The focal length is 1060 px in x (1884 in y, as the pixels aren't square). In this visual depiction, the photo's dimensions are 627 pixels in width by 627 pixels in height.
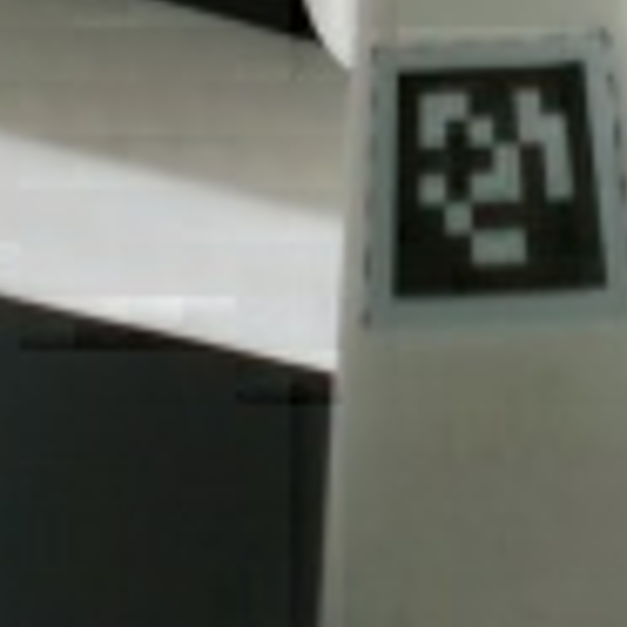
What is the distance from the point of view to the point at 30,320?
0.246 metres

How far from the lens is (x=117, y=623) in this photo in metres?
0.280

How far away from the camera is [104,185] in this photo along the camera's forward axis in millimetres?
189

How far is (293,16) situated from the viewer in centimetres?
20.8

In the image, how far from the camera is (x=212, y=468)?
0.841 feet

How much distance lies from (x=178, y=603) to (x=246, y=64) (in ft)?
0.327

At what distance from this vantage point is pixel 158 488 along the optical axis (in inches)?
10.27

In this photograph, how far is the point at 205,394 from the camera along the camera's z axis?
0.813 feet

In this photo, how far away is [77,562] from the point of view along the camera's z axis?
273mm

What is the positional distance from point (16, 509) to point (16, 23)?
0.089 metres

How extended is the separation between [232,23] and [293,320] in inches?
1.45

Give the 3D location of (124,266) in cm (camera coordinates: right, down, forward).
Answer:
(-3.3, -0.5, 19.4)

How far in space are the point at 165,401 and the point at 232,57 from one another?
2.46 inches

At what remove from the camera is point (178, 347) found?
24.4 centimetres

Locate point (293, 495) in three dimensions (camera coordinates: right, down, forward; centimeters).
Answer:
(-0.5, 2.4, 25.6)

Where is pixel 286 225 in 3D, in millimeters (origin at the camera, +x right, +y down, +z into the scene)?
(-5, -9, 189)
